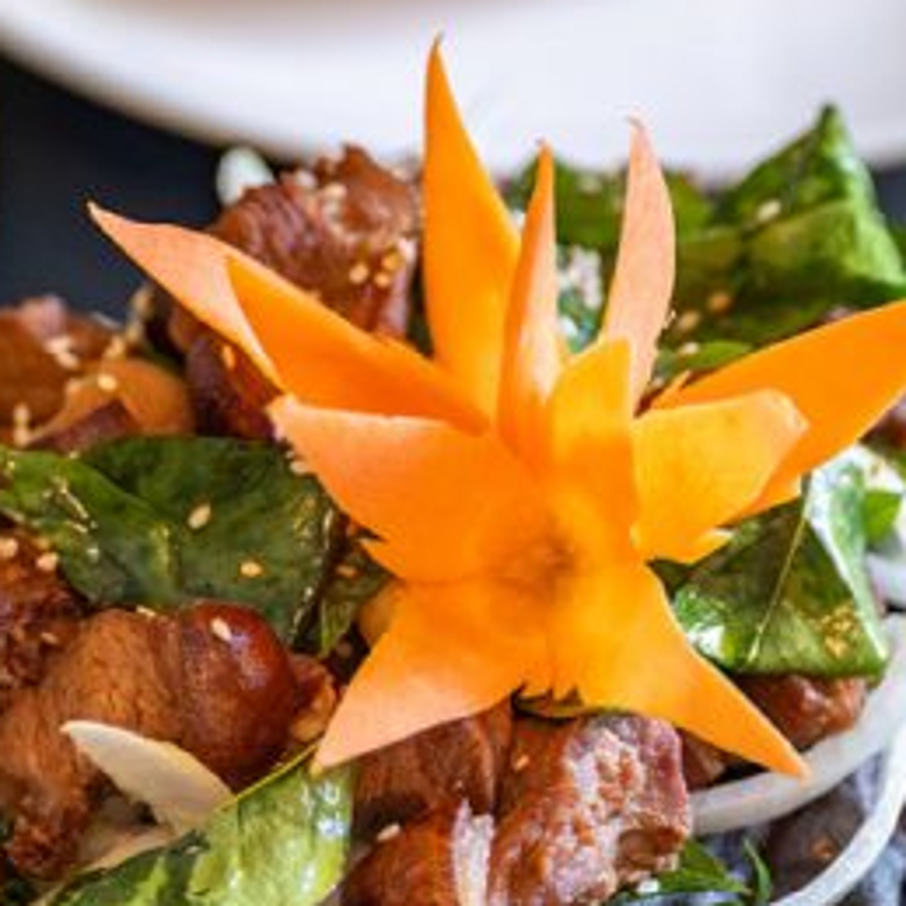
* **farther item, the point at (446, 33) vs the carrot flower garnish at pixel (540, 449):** point at (446, 33)
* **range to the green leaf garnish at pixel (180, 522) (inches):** 21.4
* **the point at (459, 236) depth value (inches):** 20.3
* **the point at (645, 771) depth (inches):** 20.5
